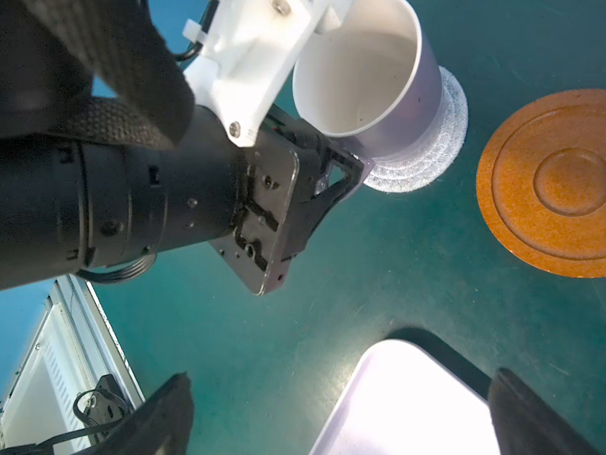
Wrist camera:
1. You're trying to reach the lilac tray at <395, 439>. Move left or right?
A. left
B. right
B
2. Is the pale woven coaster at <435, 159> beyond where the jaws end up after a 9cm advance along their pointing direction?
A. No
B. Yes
B
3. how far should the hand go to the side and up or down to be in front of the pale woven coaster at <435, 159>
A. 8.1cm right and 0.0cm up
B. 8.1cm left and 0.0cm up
A
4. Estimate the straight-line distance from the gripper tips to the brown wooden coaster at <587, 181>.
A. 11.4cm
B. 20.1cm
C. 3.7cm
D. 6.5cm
B
